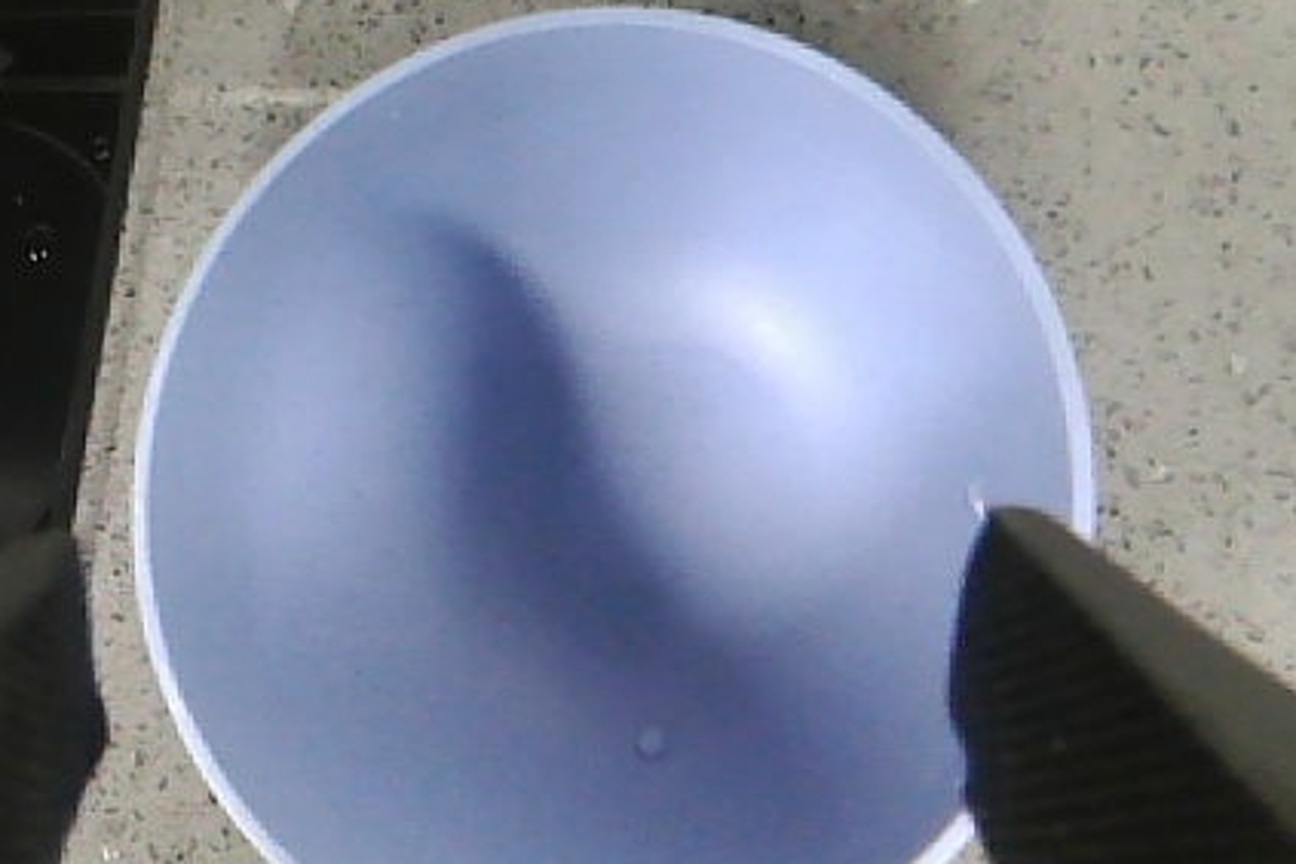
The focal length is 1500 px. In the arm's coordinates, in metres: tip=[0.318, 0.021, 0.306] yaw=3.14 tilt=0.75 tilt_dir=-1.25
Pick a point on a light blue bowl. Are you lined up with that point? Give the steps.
Light blue bowl: pixel (605, 378)
Spot straight below the gripper: (804, 691)
Offset right in the image ~ -0.036 m
Offset up in the image ~ 0.062 m
Image right, in the arm's axes = (cos(yaw), sin(yaw)) = (cos(3.14), sin(3.14)) = (-1.000, 0.002)
Image up, in the arm's axes = (-sin(yaw), cos(yaw)) = (-0.002, -1.000)
Move = offset right * image right + offset up * image up = -0.036 * (-1.000, 0.002) + 0.062 * (-0.002, -1.000) = (0.036, -0.062) m
Target = tip + move = (0.318, 0.021) + (0.036, -0.062) = (0.354, -0.041) m
Length of the move = sqrt(0.036**2 + (-0.062)**2) = 0.072 m
Lined up (within 0.02 m)? 0.072 >= 0.02, so no
